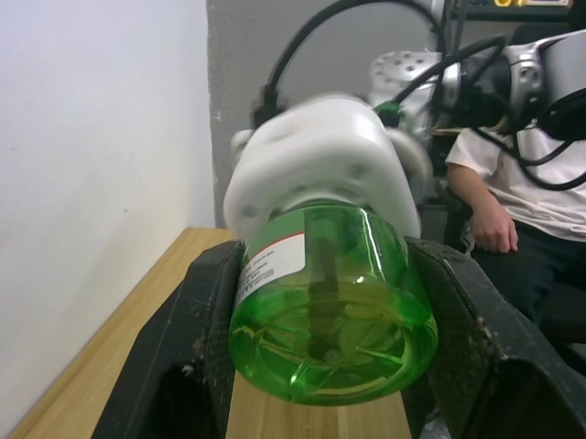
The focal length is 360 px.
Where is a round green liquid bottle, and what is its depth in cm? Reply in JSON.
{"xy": [332, 325], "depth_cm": 7.1}
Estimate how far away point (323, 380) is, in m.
0.079
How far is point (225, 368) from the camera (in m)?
0.072
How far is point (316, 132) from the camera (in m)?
0.103
